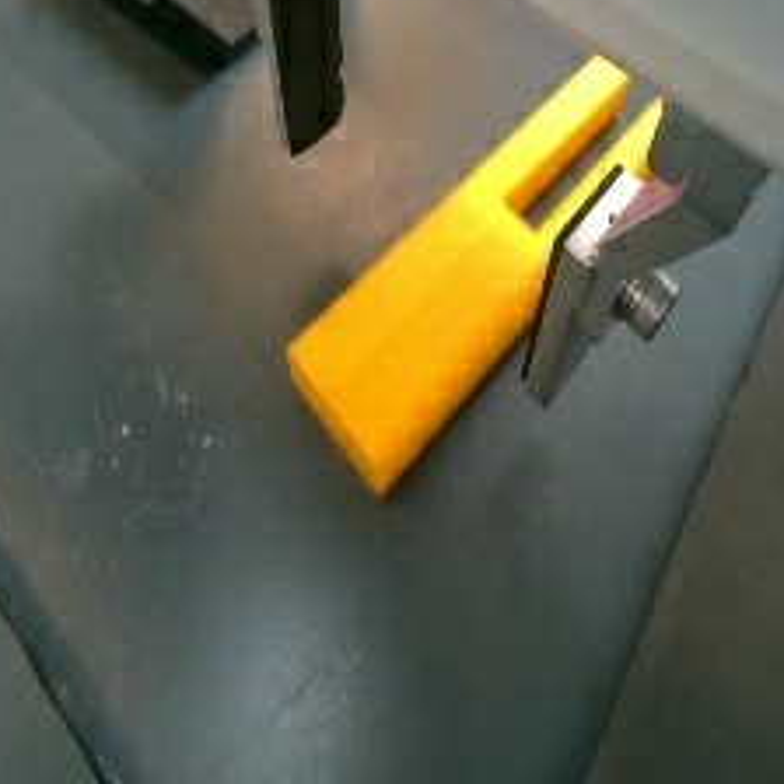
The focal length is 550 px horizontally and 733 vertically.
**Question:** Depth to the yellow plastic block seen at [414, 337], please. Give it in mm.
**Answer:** About 151 mm.

